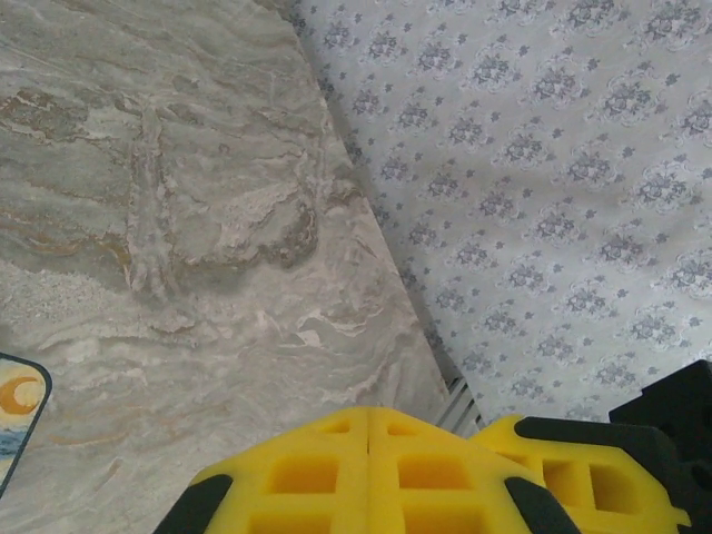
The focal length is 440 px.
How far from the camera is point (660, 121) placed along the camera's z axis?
51.2 centimetres

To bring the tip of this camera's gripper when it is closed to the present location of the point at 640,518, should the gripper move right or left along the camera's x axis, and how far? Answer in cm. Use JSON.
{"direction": "right", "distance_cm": 6.1}

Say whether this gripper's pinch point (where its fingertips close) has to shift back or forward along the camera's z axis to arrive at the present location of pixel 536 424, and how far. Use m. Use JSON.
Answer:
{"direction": "forward", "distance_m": 0.021}

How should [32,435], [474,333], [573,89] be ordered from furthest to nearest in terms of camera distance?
[474,333], [573,89], [32,435]

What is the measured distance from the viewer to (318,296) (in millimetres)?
535

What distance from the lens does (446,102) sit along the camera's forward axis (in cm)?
63.9

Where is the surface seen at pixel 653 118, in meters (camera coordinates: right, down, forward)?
(0.348, -0.178, 0.515)

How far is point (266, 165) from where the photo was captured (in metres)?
0.534

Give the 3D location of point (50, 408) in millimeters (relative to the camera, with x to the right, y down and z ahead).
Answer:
(-216, 98, 299)

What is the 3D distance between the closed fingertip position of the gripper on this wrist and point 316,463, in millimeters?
25

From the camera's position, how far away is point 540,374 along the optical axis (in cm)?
67.5

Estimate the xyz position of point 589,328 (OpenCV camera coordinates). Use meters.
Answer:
(0.324, 0.087, 0.618)

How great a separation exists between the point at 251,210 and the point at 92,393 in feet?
0.807

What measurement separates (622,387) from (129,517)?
0.620 metres

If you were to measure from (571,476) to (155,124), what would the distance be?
1.497ft

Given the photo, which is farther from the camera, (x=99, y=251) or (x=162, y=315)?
(x=162, y=315)

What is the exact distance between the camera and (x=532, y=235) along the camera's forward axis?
62.5 cm

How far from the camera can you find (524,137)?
596 millimetres

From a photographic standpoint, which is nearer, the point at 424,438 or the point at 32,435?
the point at 424,438

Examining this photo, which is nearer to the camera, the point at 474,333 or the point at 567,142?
the point at 567,142

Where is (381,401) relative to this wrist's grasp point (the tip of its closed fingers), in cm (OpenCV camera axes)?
(2.4, 13.8, 47.4)

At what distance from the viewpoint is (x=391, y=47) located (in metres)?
0.660

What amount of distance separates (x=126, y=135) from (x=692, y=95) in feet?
1.989

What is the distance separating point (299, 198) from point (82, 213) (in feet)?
0.849

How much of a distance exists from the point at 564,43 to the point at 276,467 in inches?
24.64

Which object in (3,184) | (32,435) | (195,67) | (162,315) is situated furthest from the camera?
(195,67)

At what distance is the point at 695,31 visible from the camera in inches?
18.70
